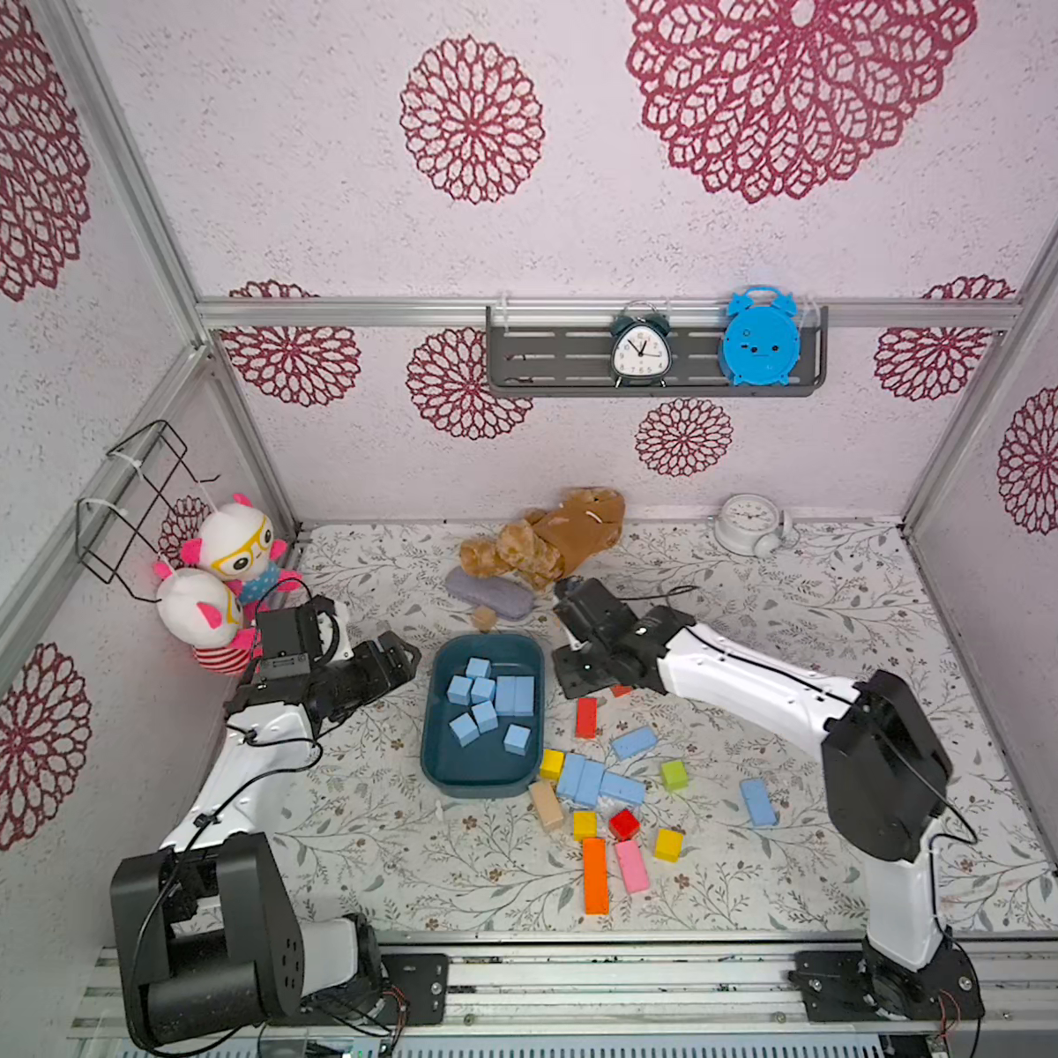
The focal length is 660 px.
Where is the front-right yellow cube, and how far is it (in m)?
(668, 843), 0.849 m
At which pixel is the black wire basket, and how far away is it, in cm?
(114, 529), 76.3 cm
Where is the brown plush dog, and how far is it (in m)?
(540, 547), 1.063 m
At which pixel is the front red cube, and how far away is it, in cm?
(622, 825), 85.7 cm
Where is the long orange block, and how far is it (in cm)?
(598, 897), 81.3 cm
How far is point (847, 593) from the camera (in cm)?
114.0
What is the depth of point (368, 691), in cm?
78.6
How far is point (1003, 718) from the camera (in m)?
1.030
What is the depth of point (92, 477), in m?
0.772
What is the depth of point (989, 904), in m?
0.820
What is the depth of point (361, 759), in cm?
94.5
